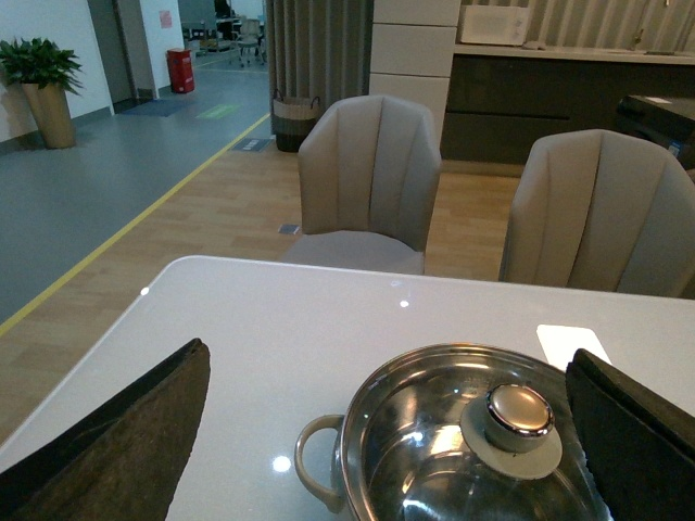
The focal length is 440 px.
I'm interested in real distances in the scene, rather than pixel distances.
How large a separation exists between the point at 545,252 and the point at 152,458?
4.123ft

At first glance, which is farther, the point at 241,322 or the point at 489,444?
the point at 241,322

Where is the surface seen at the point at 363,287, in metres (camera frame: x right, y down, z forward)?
(0.030, 0.035, 0.774)

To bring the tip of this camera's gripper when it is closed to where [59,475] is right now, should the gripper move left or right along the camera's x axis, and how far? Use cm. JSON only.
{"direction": "left", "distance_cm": 4.9}

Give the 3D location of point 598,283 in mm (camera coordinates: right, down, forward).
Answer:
(712, 47, 1216)

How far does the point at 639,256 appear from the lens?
44.56 inches

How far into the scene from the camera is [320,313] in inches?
27.87

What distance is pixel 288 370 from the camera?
0.596 metres

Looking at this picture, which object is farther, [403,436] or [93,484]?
[403,436]

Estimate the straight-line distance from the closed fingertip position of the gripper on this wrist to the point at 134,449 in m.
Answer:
0.054

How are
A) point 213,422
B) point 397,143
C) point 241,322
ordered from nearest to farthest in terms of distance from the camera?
point 213,422 < point 241,322 < point 397,143

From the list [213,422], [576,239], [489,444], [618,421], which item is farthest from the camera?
[576,239]

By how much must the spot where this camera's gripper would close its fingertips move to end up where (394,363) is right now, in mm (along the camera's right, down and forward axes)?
(35, 66, 293)

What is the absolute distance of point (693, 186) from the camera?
1007 millimetres

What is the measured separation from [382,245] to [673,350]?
980mm

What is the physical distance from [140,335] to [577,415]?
66.1 cm

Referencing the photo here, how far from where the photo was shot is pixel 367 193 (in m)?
1.565

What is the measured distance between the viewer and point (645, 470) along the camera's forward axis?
7.7 cm

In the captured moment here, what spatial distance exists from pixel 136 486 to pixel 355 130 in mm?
1467

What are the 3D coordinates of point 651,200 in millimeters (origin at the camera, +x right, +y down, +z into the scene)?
(767, -169, 1081)

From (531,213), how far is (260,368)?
0.837 meters

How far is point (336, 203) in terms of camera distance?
158.4cm

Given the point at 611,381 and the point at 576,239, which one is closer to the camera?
the point at 611,381

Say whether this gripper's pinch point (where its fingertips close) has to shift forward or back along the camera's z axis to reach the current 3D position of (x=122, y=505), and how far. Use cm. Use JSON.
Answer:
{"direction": "back", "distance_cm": 3.2}

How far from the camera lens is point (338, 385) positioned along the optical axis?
574 millimetres

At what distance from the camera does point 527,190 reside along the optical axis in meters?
1.106

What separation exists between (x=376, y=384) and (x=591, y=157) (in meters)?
1.031
